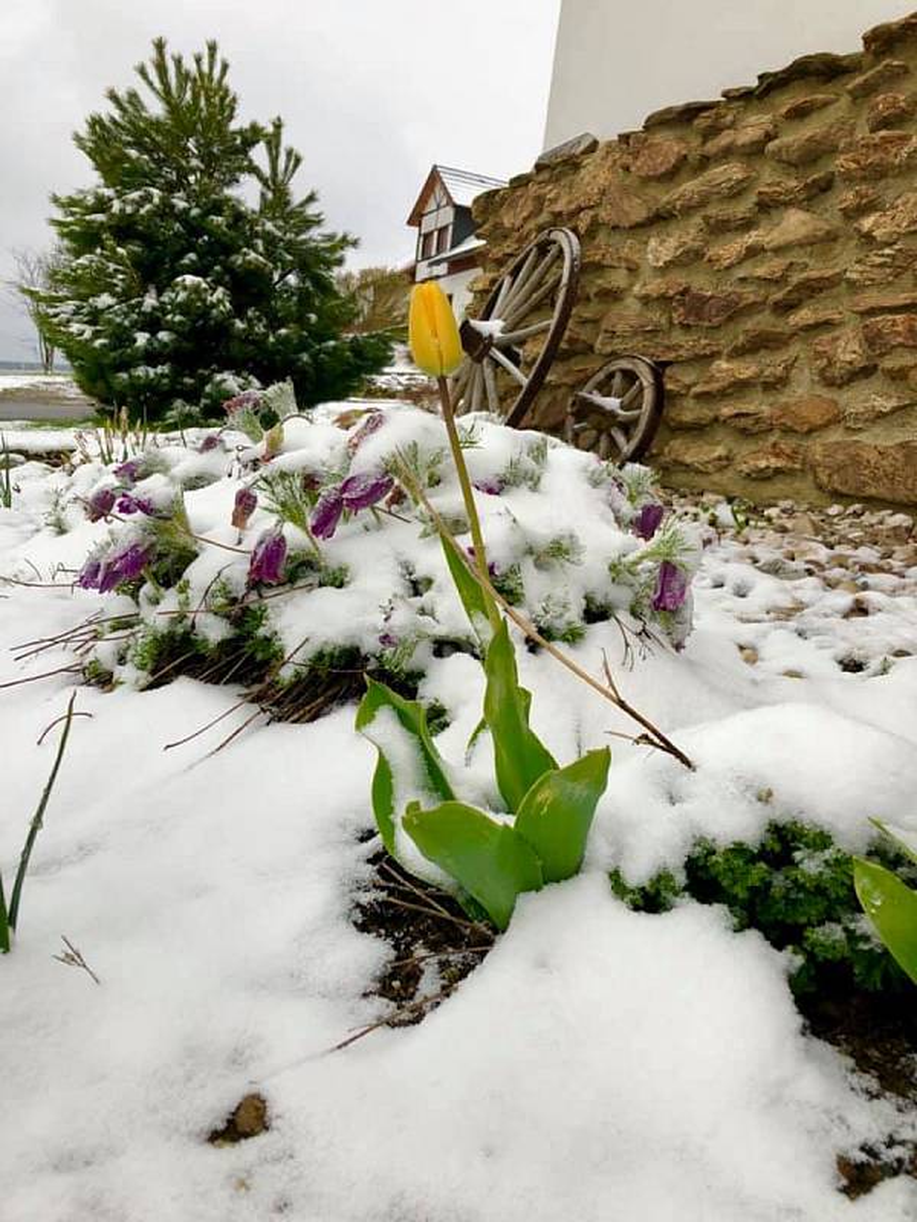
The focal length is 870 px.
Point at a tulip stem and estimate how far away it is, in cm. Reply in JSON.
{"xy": [466, 497], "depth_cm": 42.4}
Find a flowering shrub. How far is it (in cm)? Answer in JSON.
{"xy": [362, 543], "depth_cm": 71.1}
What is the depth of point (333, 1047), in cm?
40.4
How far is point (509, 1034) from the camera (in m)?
0.40
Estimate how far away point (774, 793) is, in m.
0.46
